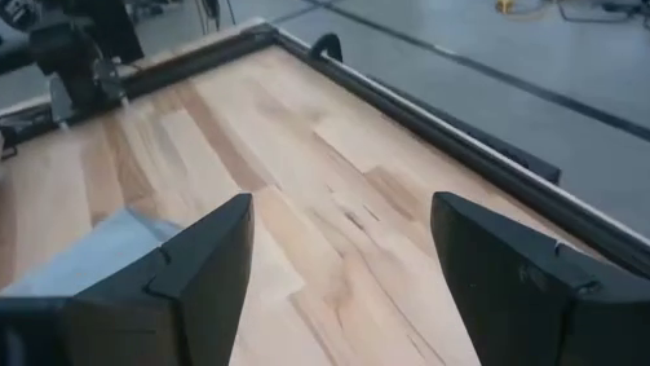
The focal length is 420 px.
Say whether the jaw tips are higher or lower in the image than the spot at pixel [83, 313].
Higher.

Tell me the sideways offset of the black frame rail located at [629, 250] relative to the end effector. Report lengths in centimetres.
26.5 to the right

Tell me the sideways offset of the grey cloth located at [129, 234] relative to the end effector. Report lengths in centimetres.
20.3 to the left

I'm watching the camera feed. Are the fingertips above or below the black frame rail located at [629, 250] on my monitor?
Above.

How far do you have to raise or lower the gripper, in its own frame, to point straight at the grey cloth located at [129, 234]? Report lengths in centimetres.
21.1 down

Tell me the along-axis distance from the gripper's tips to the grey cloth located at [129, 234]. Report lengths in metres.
0.299

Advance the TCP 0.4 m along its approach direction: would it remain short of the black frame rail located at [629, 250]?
Nope.

